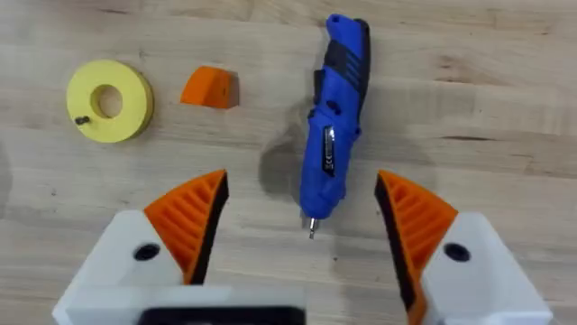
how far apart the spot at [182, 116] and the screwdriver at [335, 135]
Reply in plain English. The segment joining the spot at [182, 116] and the screwdriver at [335, 135] has a length of 17.5 centimeters.
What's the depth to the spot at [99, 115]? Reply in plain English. The picture puts the spot at [99, 115] at a depth of 36.3 centimeters.
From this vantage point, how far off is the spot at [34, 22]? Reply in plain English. The spot at [34, 22] lies at roughly 36.5 centimeters from the camera.
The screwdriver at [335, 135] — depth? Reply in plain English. From the lens, the screwdriver at [335, 135] is about 32.4 centimeters away.
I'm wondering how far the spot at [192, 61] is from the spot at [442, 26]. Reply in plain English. The segment joining the spot at [442, 26] and the spot at [192, 61] has a length of 27.2 centimeters.
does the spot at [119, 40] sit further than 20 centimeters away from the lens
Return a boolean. true
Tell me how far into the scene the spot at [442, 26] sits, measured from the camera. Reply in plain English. Measured from the camera, the spot at [442, 26] is 35.0 centimeters away.
